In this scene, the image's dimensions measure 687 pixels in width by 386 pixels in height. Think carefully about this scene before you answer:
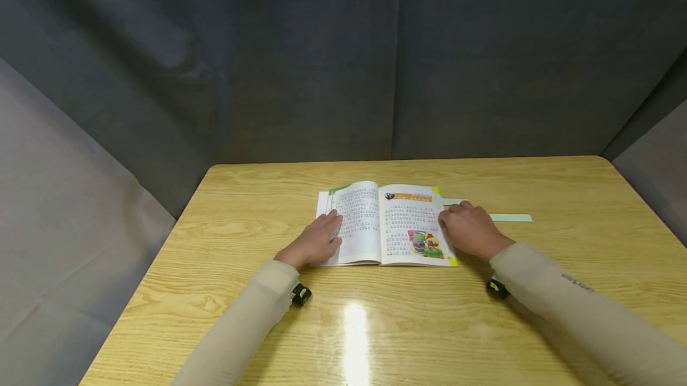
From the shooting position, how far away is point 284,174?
2.340 feet

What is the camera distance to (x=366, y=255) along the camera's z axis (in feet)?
1.673

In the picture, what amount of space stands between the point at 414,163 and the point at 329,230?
323mm

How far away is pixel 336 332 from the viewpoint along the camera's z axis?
0.441m

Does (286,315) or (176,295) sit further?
(176,295)

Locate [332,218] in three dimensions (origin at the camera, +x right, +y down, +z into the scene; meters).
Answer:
(-0.024, 0.059, 0.566)

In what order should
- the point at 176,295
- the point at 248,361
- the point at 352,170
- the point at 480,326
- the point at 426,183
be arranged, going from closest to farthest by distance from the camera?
the point at 248,361
the point at 480,326
the point at 176,295
the point at 426,183
the point at 352,170

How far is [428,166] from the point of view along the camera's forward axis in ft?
2.245

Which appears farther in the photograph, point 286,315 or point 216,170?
point 216,170

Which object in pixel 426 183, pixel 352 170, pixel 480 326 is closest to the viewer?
pixel 480 326

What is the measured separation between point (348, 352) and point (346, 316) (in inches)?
2.18

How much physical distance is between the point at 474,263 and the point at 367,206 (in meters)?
0.225

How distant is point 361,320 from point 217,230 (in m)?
0.384

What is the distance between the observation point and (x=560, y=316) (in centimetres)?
32.6

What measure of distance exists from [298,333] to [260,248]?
0.666 ft

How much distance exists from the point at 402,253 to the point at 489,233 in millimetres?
151

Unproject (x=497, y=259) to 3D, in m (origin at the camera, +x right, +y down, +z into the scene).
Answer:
(0.216, 0.103, 0.386)

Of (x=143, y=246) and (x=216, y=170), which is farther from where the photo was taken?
(x=216, y=170)

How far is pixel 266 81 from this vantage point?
1.730 ft

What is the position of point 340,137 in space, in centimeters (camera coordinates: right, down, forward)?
(-0.7, -14.7, 64.5)

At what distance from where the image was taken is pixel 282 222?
1.985ft

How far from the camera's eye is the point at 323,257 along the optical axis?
0.472m

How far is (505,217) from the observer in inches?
21.49
